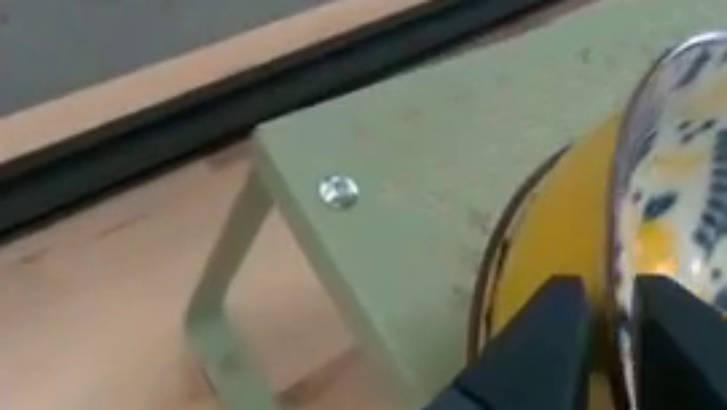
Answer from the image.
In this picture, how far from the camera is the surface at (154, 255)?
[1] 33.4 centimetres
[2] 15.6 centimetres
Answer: 1
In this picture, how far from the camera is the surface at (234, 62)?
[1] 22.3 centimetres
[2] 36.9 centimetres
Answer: 2
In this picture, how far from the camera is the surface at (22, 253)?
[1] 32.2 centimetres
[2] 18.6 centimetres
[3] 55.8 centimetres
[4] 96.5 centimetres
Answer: 1
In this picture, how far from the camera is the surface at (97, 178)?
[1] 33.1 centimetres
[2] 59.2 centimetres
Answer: 1
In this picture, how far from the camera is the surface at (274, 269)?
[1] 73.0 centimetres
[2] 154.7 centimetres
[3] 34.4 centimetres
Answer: 3
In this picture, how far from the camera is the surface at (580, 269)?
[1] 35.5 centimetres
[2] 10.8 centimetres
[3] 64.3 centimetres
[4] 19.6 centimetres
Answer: 2
